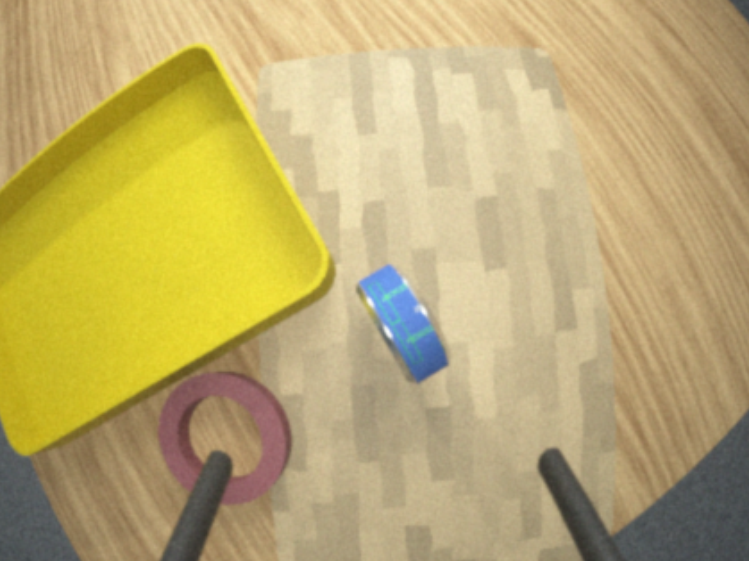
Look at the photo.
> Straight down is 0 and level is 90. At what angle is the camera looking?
9 degrees
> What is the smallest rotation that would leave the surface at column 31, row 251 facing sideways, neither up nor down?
90 degrees
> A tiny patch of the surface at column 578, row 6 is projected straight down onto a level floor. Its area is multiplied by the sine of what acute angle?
90 degrees
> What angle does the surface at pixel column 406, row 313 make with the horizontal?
5 degrees
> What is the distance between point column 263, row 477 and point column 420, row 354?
166 mm
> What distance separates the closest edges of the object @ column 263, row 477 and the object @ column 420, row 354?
101 mm
